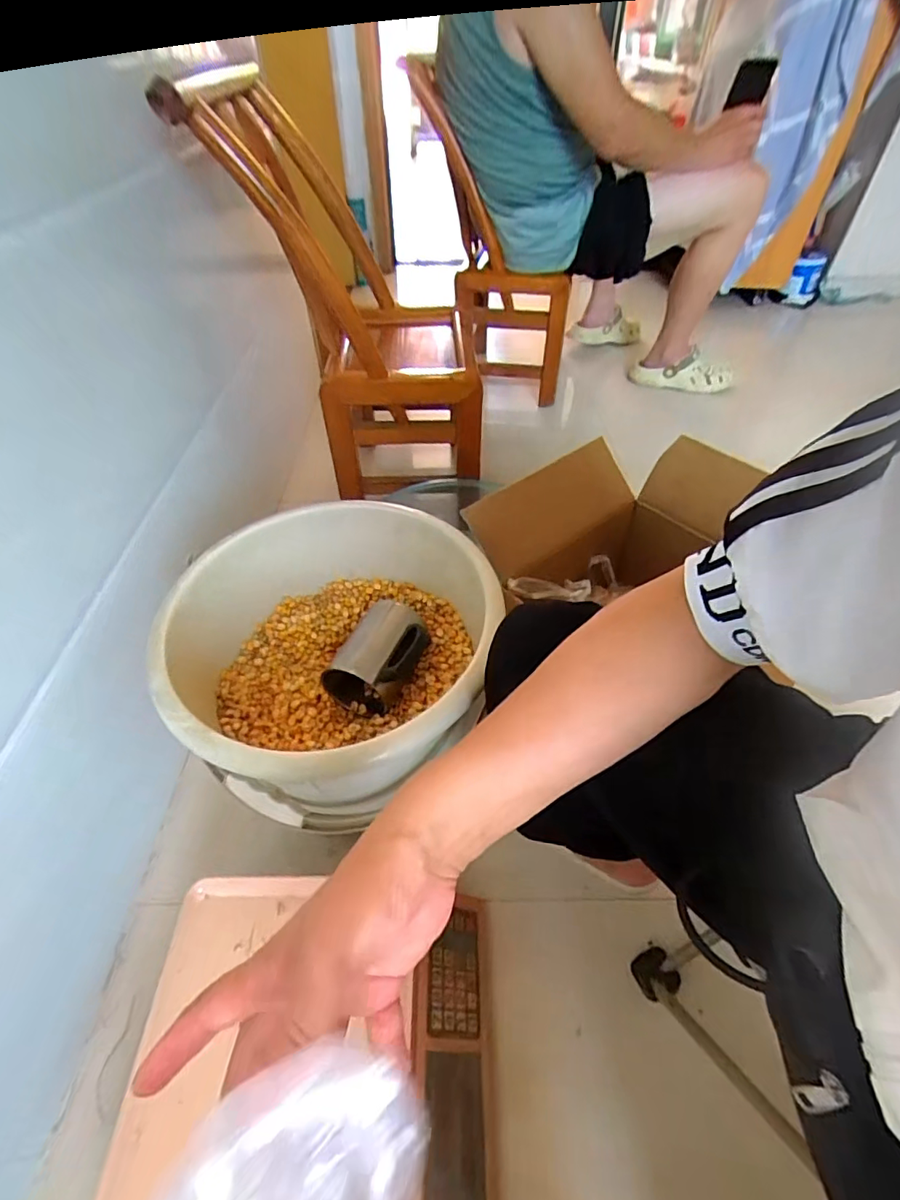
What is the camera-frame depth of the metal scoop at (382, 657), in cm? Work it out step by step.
Edges: (413, 609), (341, 705)
Actual size parallel to the image plane ≈ 13.8 cm
Size in the image = √((413 − 341)² + (705 − 609)²) = 120 px
Focal length ≈ 520 px
Depth = focal length × actual size / size in the image = 520 × 13.8 / 120 = 59.8 cm
